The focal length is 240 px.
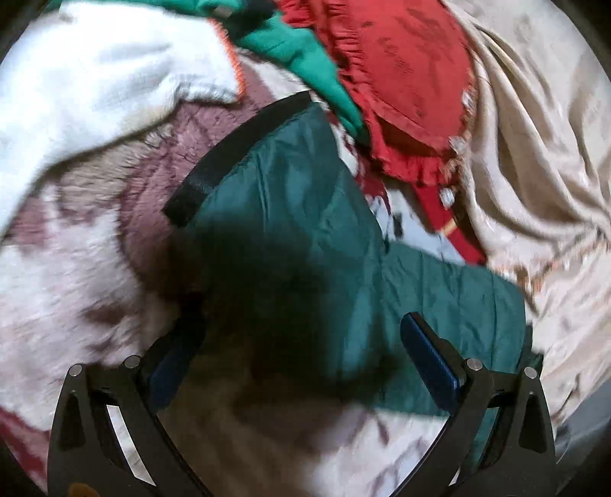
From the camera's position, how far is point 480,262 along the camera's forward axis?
307mm

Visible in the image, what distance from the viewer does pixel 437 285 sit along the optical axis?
0.175 meters

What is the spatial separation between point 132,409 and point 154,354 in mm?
24

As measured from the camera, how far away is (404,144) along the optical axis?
0.782ft

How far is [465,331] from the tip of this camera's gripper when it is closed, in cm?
14.8

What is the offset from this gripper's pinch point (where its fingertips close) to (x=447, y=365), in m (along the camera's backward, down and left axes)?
(0.065, 0.007, -0.053)

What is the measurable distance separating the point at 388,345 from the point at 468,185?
0.271 meters

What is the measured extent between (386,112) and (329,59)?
81 millimetres

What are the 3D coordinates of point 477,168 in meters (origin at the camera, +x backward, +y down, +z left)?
(-0.244, -0.113, -0.244)

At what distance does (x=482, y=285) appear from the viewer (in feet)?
0.606

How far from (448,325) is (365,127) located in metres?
0.197

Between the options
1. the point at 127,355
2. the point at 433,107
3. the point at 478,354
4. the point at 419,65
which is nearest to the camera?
the point at 127,355

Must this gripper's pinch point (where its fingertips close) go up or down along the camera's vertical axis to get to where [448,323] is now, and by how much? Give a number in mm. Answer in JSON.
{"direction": "down", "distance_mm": 26}

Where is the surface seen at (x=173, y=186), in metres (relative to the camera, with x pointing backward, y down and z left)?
(-0.071, -0.022, 0.045)

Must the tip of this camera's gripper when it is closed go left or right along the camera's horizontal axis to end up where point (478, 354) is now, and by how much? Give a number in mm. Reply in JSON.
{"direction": "right", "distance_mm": 157}

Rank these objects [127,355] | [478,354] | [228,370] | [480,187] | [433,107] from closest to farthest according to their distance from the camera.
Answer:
1. [127,355]
2. [228,370]
3. [478,354]
4. [433,107]
5. [480,187]

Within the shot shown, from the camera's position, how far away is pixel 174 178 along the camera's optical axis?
0.072 meters

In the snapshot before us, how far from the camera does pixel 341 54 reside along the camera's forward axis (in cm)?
15.4

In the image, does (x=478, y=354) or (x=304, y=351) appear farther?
(x=478, y=354)

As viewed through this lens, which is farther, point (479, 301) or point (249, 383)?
point (479, 301)

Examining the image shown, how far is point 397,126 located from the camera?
215 millimetres

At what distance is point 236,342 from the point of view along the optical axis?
92 millimetres

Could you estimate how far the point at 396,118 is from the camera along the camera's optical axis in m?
0.208

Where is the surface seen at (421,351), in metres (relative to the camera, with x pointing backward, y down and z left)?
(-0.084, 0.043, -0.051)

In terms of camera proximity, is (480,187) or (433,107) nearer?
(433,107)

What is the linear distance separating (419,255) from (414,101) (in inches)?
6.80

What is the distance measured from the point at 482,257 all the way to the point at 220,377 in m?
0.403
